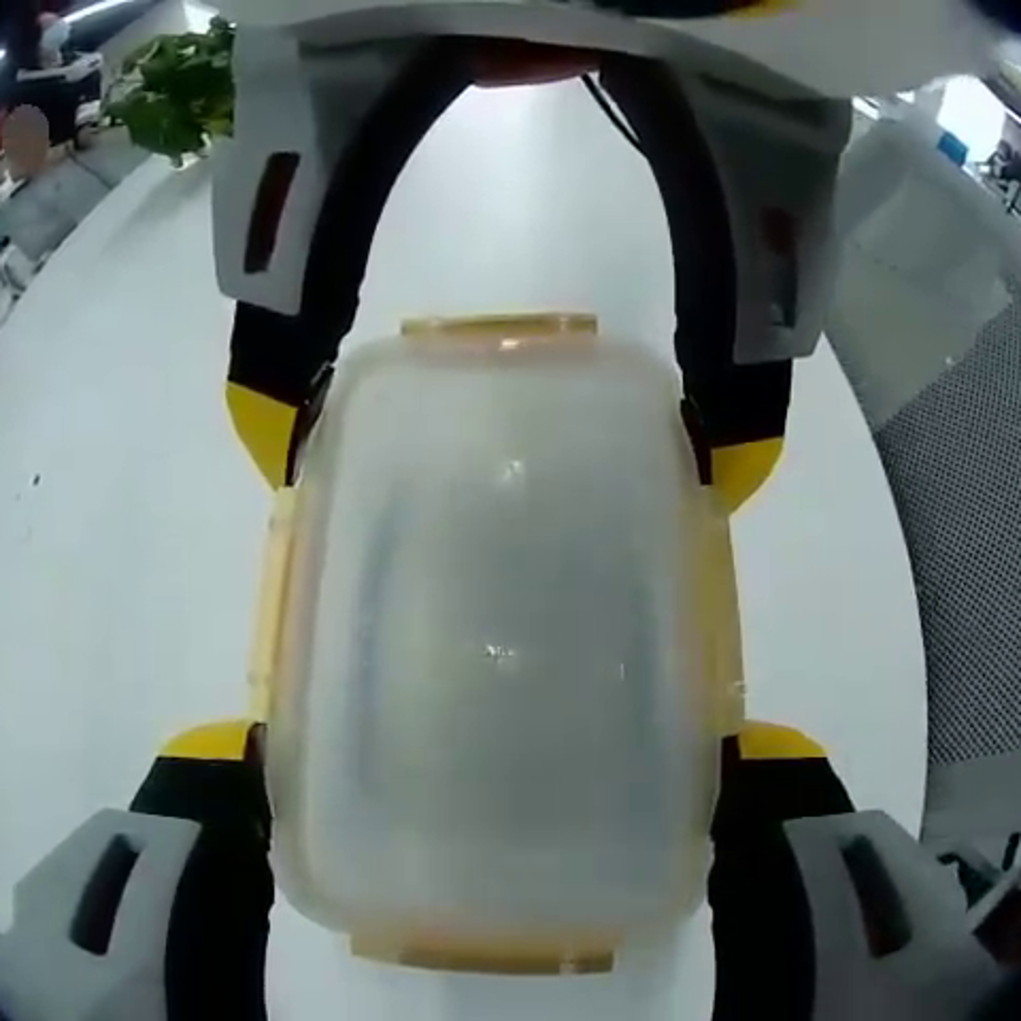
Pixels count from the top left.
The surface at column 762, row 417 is 8.6 cm above the table.
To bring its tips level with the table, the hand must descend 3.6 cm.
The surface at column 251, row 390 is 9.4 cm above the table.
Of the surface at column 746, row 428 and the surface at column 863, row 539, the surface at column 746, row 428 is higher.
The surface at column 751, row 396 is 9.1 cm above the table.
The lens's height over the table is 17.0 cm.
